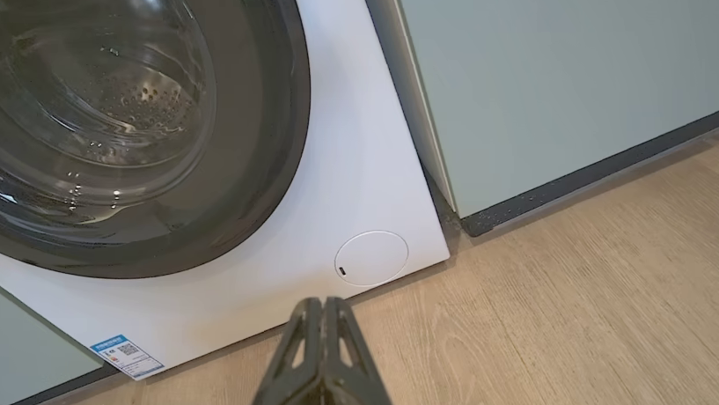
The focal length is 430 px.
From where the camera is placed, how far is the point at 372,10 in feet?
1.576

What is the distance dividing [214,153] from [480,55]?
1.081 feet

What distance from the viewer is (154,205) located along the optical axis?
1.728 ft

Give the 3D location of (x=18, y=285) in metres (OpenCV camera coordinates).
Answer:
(-0.488, 0.117, 0.565)

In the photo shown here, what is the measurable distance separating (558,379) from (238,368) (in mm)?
486

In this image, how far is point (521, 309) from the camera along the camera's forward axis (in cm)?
61.6

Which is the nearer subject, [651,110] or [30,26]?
[30,26]

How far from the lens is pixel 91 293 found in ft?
1.956

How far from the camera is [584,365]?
529mm

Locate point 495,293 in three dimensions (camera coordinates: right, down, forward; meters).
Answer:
(0.197, 0.134, 0.651)

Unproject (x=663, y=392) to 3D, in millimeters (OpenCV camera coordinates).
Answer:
(328, 205, 477)

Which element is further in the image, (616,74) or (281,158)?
(616,74)

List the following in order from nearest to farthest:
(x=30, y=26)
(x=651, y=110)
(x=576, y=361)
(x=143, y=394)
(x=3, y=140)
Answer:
(x=30, y=26) → (x=3, y=140) → (x=576, y=361) → (x=651, y=110) → (x=143, y=394)

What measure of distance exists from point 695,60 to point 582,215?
9.64 inches

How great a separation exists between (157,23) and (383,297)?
0.503m

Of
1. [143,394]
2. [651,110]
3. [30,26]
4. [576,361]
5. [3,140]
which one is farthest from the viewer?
[143,394]

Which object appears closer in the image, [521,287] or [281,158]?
[281,158]

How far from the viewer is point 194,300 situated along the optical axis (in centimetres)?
64.2

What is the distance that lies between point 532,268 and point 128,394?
2.456 ft

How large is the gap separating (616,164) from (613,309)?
0.744ft

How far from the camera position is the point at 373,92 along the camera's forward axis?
1.690 feet

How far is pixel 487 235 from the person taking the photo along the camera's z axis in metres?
0.739

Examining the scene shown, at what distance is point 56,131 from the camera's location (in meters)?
0.480
